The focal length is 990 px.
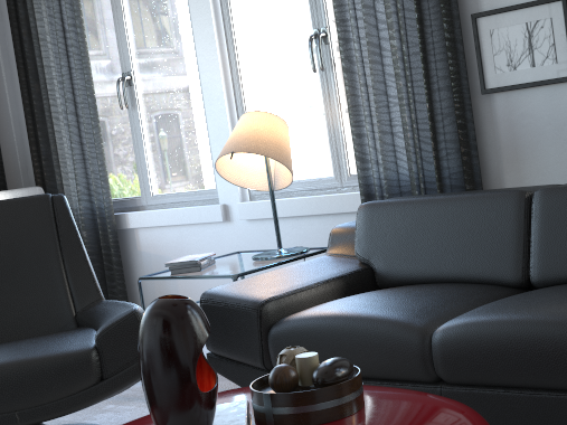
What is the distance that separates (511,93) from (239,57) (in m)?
1.57

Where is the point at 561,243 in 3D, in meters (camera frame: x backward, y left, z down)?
(-3.00, -0.86, 0.10)

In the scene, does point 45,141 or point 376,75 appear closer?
point 376,75

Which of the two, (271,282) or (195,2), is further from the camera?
(195,2)

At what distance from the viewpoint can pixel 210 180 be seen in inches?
206

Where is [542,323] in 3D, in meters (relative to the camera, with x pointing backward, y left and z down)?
(-2.44, -0.65, 0.28)

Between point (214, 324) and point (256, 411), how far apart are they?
118 centimetres

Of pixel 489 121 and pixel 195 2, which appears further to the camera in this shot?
pixel 195 2

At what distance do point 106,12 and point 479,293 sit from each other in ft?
10.9

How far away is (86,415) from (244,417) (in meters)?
1.76

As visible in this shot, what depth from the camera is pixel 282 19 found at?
4713 millimetres

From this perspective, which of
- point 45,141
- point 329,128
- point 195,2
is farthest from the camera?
point 45,141

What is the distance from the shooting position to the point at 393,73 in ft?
13.7

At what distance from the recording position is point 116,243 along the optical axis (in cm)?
560

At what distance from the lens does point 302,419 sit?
6.73ft

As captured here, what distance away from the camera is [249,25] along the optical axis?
16.0 ft

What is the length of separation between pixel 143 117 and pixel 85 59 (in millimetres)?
442

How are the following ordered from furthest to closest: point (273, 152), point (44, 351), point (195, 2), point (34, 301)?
1. point (195, 2)
2. point (273, 152)
3. point (34, 301)
4. point (44, 351)

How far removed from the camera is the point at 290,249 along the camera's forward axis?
4.20 m

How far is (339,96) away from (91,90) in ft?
5.40

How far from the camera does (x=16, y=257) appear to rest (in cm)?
361

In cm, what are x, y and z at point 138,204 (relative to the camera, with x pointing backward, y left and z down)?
(-562, 80, -5)

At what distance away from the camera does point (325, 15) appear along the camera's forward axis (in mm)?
4493
